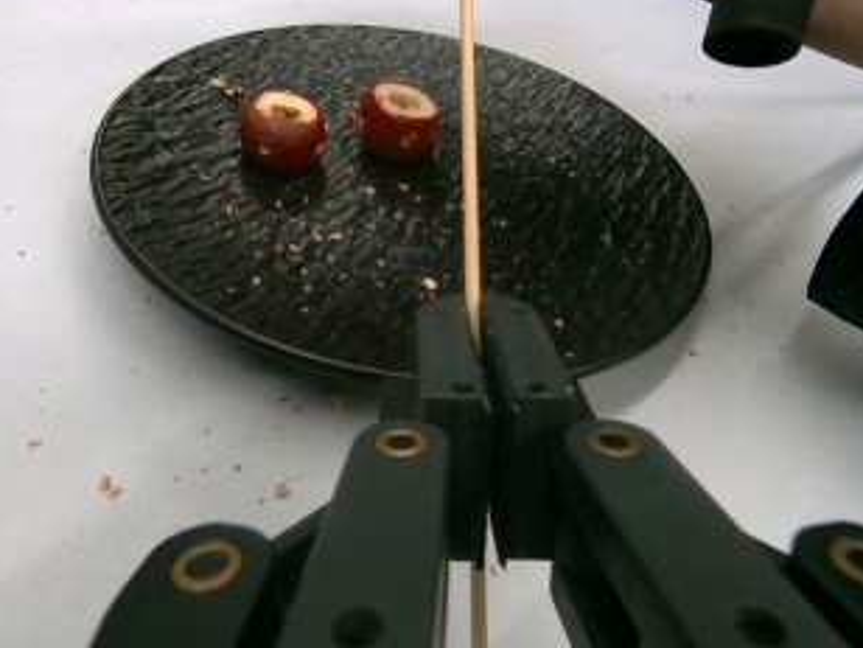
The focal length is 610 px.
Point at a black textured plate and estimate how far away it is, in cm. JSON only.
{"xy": [298, 256], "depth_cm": 18.2}
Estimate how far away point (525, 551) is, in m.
0.080
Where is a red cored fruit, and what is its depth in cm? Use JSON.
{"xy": [284, 124], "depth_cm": 20.4}
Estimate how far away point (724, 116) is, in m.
0.334
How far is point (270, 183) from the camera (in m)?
0.208
